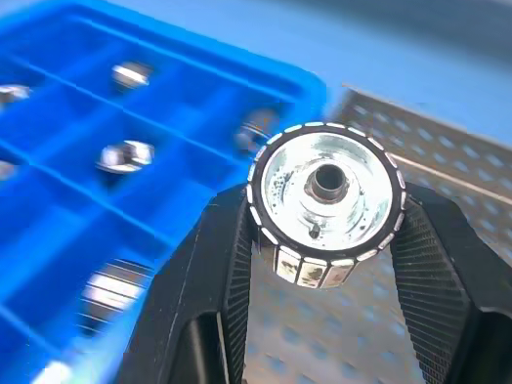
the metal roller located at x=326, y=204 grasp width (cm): 3.5
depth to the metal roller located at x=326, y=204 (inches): 3.4
